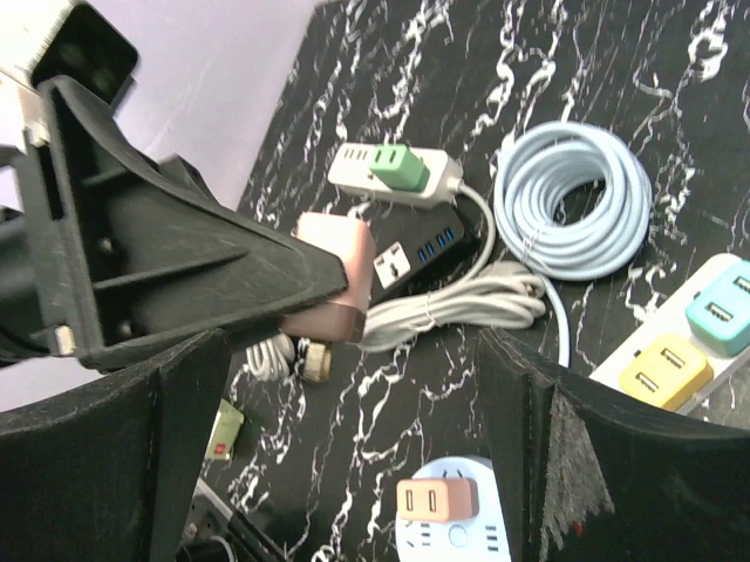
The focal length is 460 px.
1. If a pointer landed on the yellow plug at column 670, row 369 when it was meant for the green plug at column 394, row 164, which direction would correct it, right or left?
left
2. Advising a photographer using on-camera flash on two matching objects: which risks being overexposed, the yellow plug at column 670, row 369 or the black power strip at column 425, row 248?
the yellow plug
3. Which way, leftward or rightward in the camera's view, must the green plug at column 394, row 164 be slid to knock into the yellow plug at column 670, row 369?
rightward
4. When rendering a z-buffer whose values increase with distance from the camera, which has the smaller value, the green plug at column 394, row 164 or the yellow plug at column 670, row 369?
the yellow plug
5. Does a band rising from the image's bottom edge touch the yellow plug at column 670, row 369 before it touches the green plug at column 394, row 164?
yes
